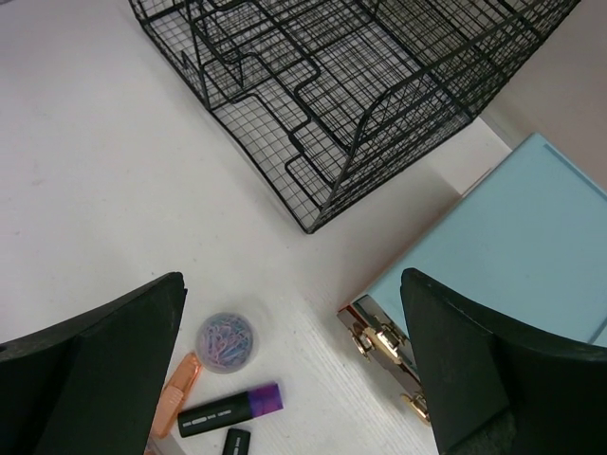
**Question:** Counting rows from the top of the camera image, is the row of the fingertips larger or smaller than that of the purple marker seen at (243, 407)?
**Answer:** smaller

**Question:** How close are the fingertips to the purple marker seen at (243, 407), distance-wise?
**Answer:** 11.1 inches

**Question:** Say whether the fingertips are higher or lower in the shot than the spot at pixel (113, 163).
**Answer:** lower

